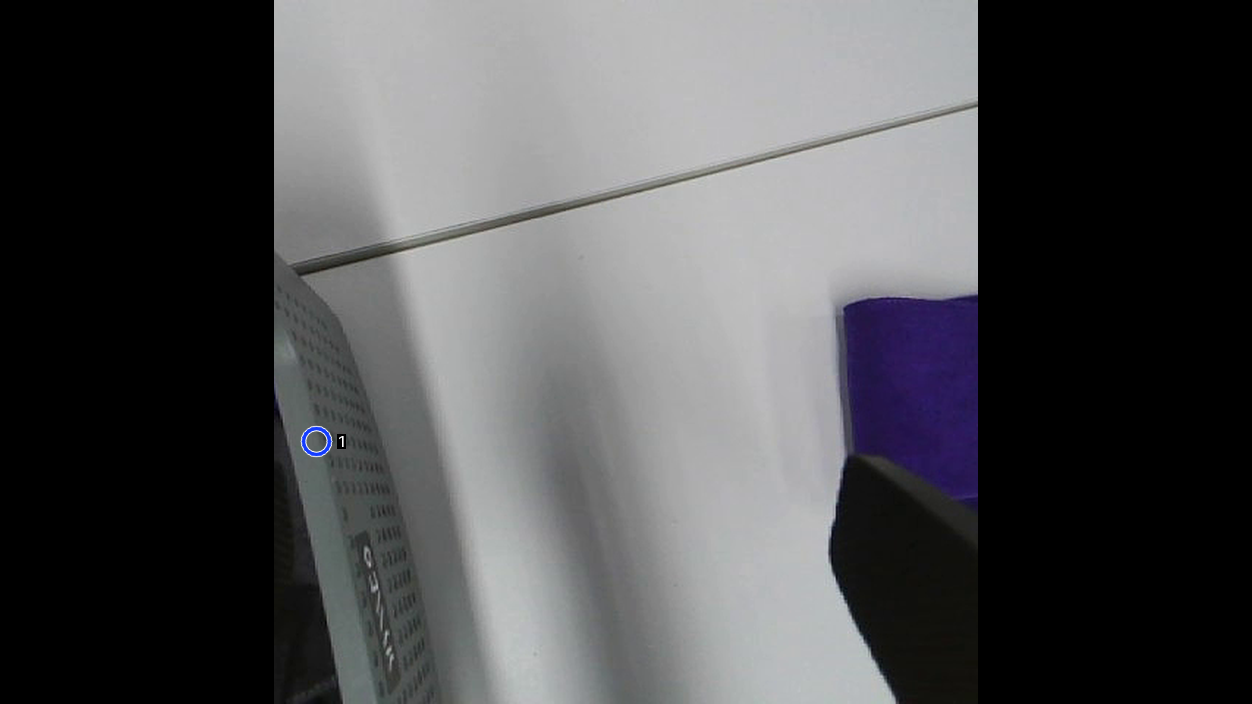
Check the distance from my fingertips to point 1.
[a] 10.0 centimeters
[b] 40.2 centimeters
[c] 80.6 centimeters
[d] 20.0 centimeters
[a] 10.0 centimeters

